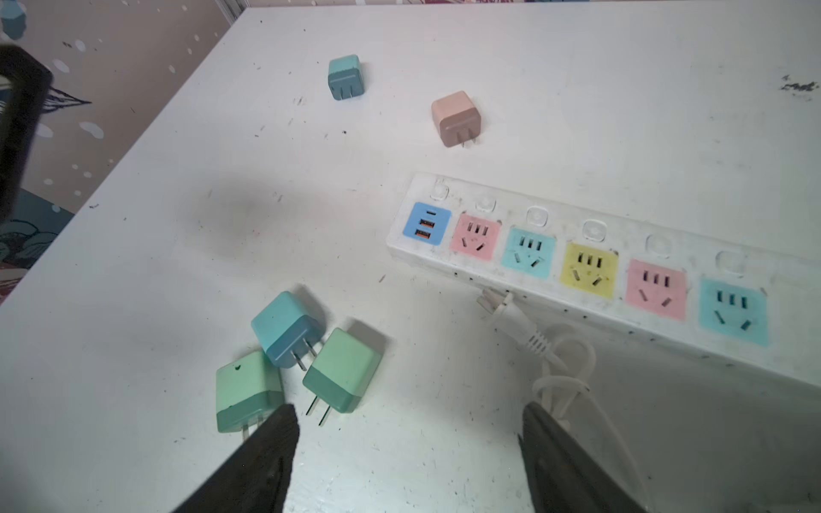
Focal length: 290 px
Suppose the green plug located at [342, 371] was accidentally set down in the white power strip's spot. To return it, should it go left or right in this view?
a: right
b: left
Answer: b
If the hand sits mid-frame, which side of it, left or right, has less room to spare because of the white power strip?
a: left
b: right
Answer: b
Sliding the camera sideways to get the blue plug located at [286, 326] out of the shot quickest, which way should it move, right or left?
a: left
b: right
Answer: b
